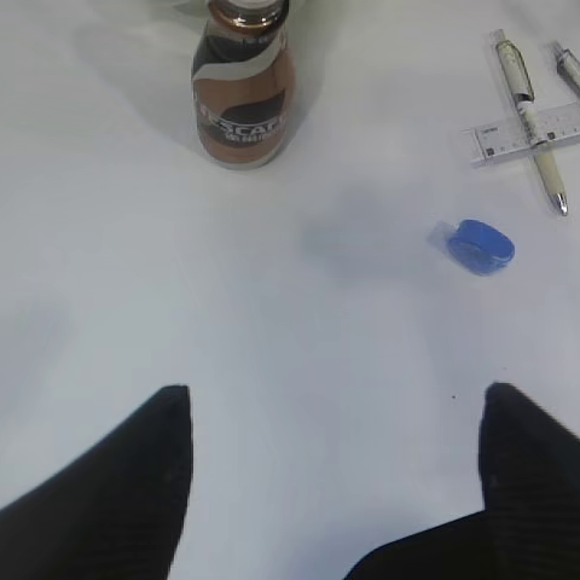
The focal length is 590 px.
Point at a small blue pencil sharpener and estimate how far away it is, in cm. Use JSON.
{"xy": [482, 248], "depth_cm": 37.4}
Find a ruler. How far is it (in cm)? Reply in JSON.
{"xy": [573, 123], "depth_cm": 44.1}
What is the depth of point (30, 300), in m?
0.358
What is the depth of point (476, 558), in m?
0.363
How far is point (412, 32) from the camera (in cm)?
44.6
